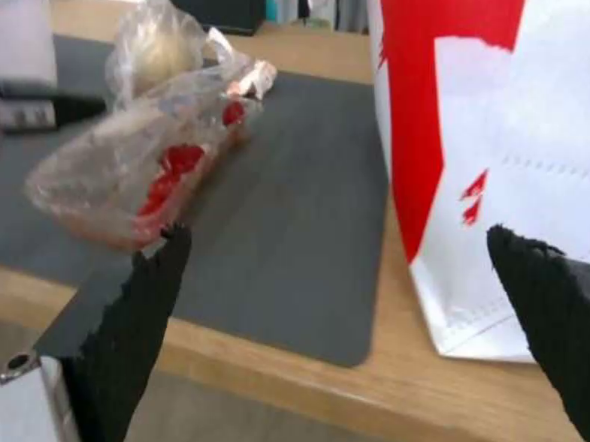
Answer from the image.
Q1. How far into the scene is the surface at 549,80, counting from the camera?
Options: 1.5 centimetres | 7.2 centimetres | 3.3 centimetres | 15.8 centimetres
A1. 15.8 centimetres

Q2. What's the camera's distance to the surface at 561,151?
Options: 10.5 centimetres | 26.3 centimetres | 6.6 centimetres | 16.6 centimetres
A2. 16.6 centimetres

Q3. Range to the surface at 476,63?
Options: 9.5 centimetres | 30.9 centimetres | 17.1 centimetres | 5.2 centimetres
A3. 17.1 centimetres

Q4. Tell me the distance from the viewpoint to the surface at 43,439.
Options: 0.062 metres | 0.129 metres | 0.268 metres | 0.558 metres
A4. 0.062 metres

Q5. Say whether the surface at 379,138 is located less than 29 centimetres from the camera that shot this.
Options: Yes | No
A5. No

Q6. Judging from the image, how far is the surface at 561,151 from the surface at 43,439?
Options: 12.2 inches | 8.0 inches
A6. 8.0 inches

